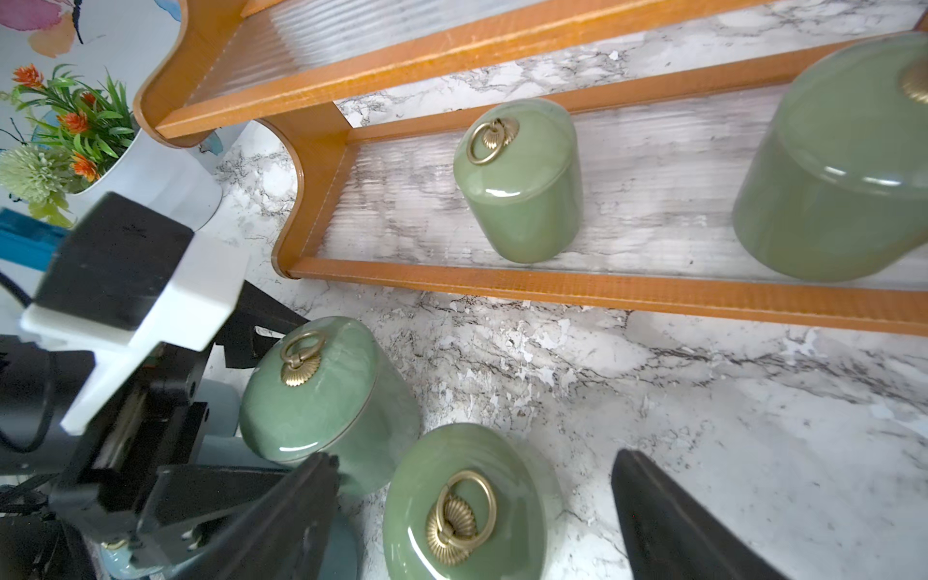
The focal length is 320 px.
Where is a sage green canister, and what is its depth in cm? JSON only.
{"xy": [517, 160], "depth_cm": 17.5}
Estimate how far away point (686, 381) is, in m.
0.19
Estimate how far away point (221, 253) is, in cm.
14.1
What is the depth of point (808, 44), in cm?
24.9
